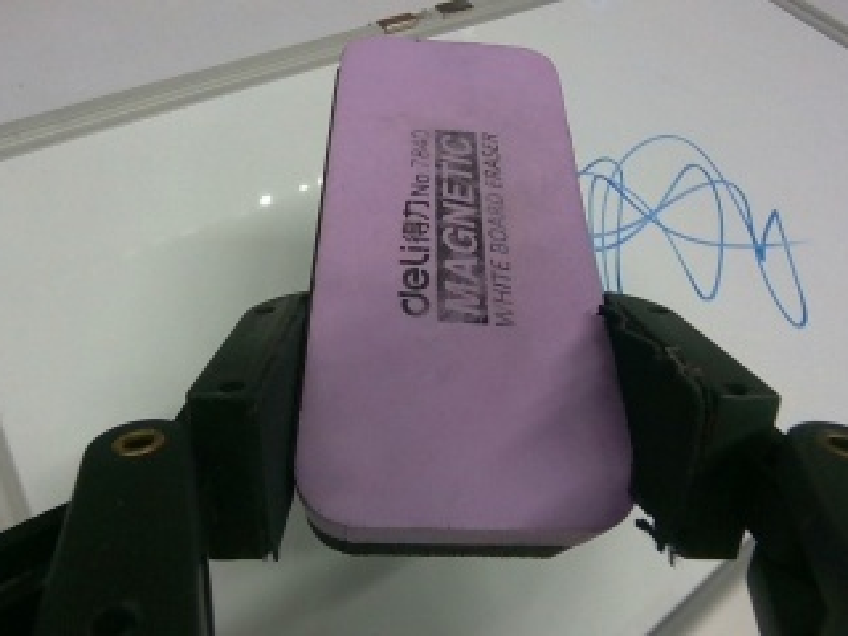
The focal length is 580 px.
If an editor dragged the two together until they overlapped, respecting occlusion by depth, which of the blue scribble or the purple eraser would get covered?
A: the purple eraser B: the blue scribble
B: the blue scribble
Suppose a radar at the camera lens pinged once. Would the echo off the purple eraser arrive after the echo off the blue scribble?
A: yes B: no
B: no
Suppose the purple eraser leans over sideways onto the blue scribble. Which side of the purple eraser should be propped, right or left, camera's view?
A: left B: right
B: right
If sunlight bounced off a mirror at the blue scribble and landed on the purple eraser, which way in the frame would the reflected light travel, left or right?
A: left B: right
A: left
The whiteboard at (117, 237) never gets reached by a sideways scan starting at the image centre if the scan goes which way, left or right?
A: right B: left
A: right
